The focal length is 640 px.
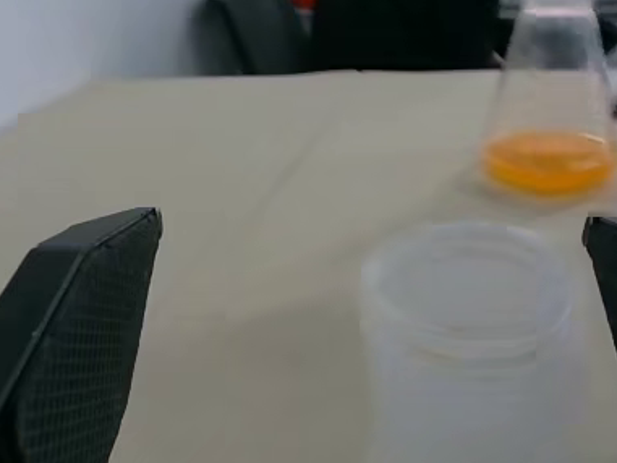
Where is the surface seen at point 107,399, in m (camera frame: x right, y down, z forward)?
(-0.024, 0.020, 0.078)

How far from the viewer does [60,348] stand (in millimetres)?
66

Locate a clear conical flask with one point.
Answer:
(551,76)

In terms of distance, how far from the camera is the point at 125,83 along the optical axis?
864 millimetres

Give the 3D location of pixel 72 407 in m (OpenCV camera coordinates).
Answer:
(-0.025, 0.018, 0.069)

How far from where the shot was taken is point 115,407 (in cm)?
8.1

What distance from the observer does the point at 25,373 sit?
0.061 metres

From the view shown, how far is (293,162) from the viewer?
0.549 m

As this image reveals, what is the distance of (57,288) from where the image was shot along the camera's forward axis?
0.225 feet

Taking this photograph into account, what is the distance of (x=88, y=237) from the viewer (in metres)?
0.081

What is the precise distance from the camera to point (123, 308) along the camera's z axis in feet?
0.275
